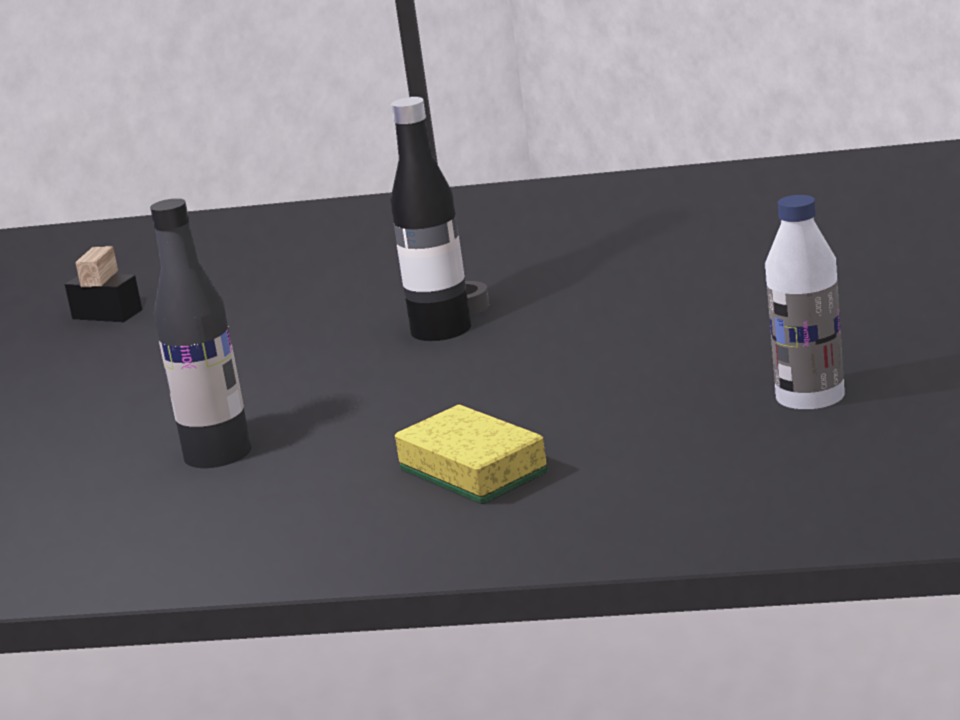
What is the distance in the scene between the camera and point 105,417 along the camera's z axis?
1.86 m

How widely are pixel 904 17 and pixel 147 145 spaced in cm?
157.1

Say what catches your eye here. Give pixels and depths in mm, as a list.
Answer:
- sponge (471, 453): 1602 mm

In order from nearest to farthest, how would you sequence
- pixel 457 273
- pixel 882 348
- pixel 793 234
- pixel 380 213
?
1. pixel 793 234
2. pixel 882 348
3. pixel 457 273
4. pixel 380 213

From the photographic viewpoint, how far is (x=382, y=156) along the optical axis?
15.147 ft

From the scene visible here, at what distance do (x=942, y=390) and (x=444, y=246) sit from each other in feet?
1.62

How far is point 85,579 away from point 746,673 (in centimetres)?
159.3

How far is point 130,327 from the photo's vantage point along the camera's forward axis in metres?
2.07

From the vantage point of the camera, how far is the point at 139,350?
200.7 centimetres

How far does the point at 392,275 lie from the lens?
2115 millimetres

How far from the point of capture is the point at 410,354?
1903mm

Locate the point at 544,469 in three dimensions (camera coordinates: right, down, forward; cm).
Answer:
(5.3, 8.9, 162.5)

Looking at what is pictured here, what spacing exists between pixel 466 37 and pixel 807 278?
3.19m

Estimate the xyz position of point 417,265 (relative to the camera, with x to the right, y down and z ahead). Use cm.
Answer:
(-6.0, -9.0, 189.8)

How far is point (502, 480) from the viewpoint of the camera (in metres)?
1.60

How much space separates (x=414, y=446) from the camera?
5.377 feet

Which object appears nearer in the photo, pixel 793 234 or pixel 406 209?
pixel 793 234

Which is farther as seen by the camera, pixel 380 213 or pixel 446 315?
pixel 380 213
